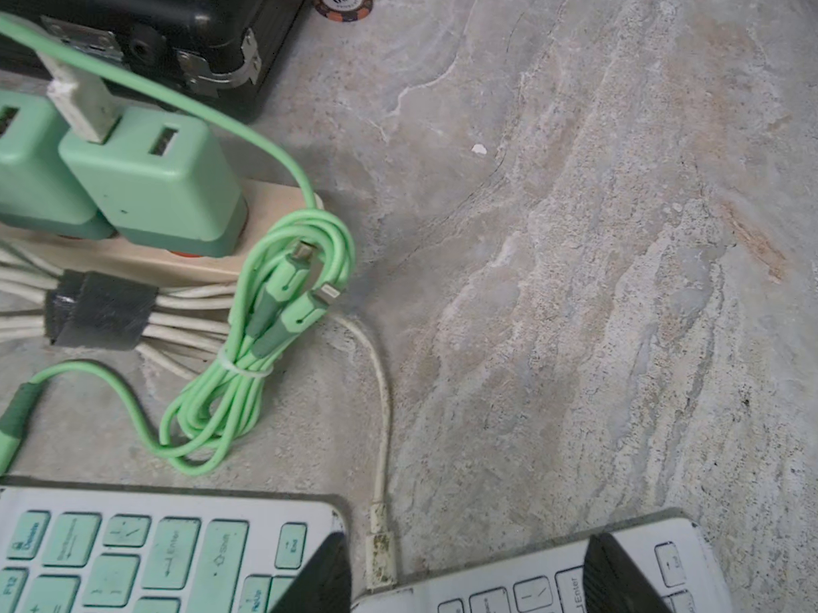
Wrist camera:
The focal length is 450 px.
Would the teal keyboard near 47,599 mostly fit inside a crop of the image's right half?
No

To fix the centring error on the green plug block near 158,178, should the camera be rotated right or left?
Left

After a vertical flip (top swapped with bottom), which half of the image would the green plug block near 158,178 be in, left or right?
Left

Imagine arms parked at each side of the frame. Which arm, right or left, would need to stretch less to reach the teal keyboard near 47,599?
Left

